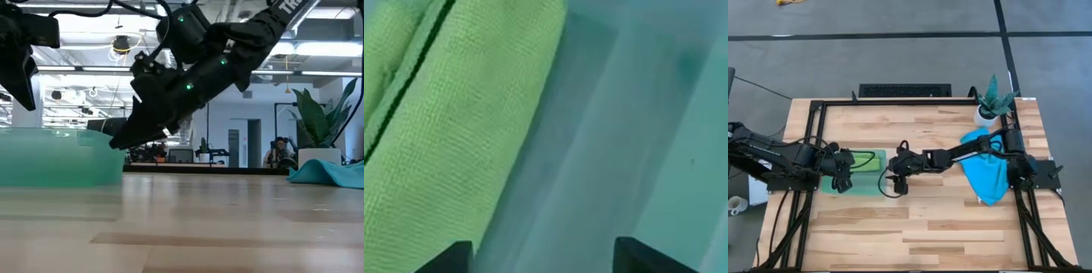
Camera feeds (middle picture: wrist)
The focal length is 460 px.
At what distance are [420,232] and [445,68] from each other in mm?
61

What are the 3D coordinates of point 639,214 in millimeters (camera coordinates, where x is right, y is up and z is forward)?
(43, -36, 215)

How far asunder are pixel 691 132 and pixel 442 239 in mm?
127

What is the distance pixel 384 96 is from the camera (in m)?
0.17

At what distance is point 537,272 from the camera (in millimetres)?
207

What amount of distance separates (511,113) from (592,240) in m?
0.07

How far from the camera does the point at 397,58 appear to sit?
0.17 meters

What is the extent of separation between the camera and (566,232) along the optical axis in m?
0.21

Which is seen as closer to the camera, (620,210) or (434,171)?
(434,171)

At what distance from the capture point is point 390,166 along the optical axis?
0.15 m

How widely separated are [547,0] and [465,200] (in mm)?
88

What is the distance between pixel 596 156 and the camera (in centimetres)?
21.9

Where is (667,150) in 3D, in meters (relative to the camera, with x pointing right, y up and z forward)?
(0.056, -0.007, 0.222)

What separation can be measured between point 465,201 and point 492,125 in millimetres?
32

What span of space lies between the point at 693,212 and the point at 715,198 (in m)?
0.01

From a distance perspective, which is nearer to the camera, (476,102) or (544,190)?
(476,102)

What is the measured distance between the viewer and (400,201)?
158 mm

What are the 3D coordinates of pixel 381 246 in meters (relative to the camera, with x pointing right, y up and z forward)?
(-0.058, -0.039, 0.155)

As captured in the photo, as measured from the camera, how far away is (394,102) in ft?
0.54

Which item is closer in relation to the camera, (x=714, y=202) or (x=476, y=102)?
(x=476, y=102)

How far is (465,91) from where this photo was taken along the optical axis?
0.559ft
